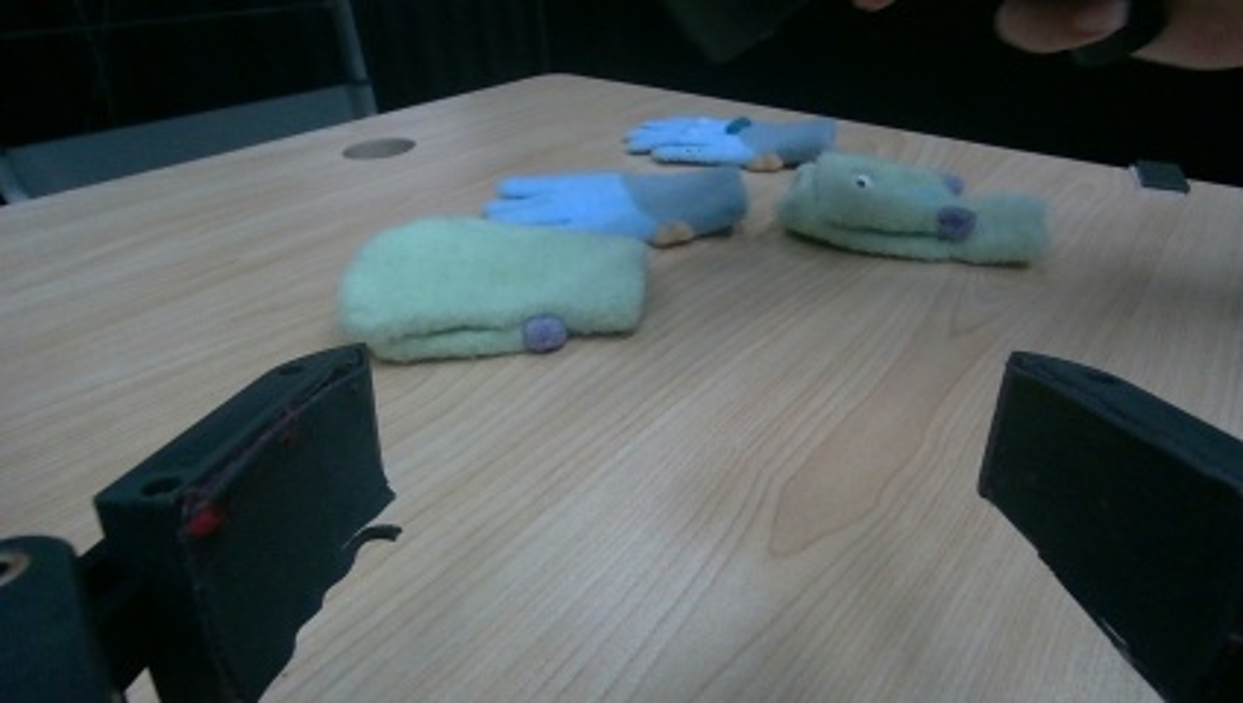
**From the camera's view, the space between the blue glove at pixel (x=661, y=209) and the green mitten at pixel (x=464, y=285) lies on which side of the blue glove, right or left? Return JSON.**
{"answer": "left"}

**Loading items starting from the right side of the image, is the green mitten loaded before or after the blue glove? Return JSON.**
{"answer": "after"}

